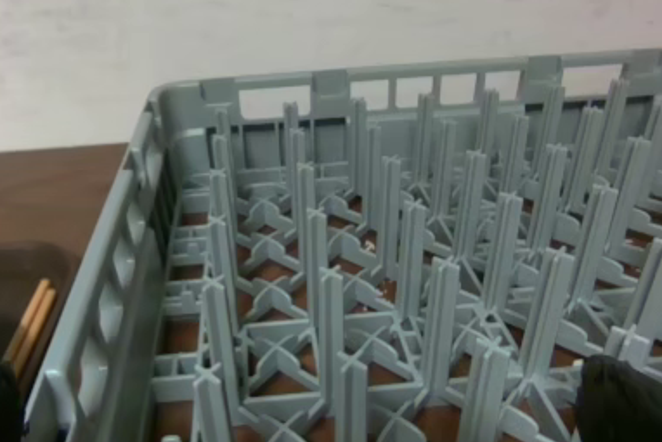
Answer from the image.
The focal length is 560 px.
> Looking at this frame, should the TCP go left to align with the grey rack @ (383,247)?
Nope.
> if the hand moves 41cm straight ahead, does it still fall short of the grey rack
Nope.
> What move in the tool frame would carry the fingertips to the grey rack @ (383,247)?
6.4cm right, 11.6cm down, 26.6cm forward.
